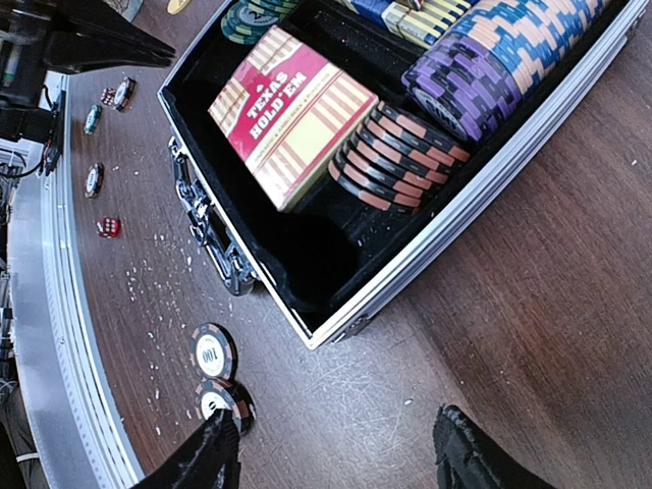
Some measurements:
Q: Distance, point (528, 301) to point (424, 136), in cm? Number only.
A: 7.4
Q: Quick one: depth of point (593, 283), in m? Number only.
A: 0.105
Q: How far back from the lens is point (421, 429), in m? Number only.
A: 0.131
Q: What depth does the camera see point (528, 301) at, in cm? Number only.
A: 11.7
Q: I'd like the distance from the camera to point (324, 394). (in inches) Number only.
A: 6.2
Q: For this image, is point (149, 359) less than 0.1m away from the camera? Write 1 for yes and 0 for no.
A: 0
